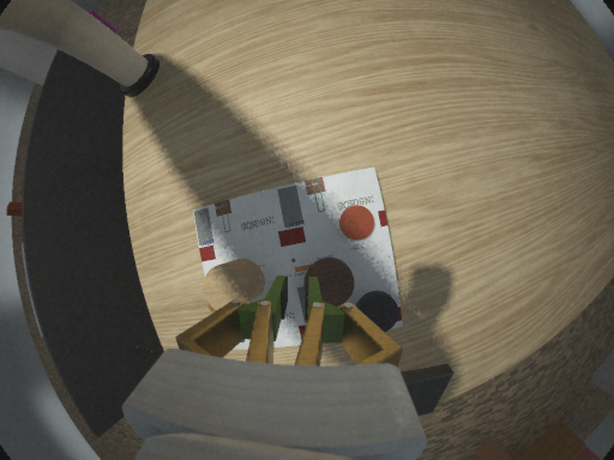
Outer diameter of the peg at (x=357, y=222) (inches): 1.4 inches
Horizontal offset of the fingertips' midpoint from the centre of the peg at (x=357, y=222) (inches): 2.6 inches
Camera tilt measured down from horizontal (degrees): 84 deg
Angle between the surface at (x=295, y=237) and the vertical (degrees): 90 deg
